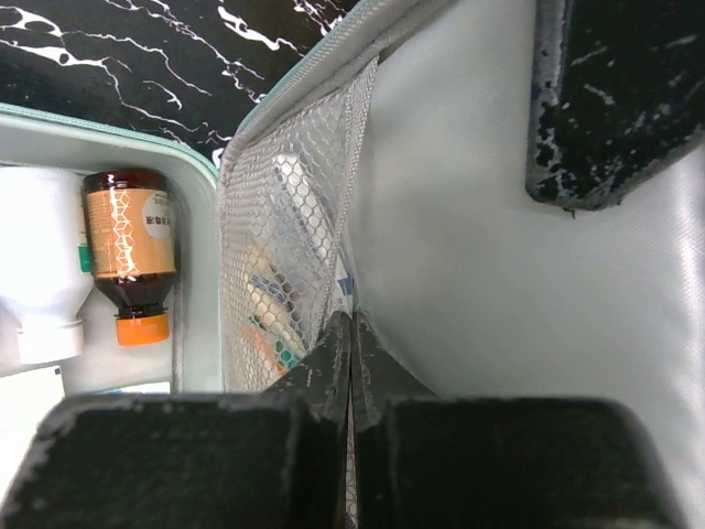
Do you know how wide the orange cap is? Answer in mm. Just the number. 15
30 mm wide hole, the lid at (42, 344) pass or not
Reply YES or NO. YES
